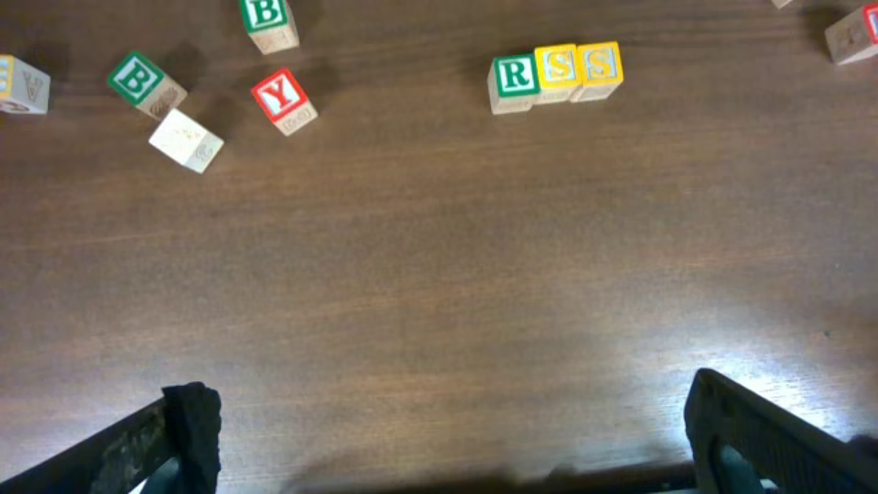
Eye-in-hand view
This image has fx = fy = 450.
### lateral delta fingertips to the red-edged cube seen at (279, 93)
Left: 11 cm.

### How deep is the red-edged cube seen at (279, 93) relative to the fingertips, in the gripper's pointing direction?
About 25 cm.

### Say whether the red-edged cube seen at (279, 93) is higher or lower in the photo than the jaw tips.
Higher.

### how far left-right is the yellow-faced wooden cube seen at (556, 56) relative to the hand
Right: 8 cm.

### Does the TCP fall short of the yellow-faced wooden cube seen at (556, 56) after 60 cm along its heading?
No.

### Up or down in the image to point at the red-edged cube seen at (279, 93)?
Up.

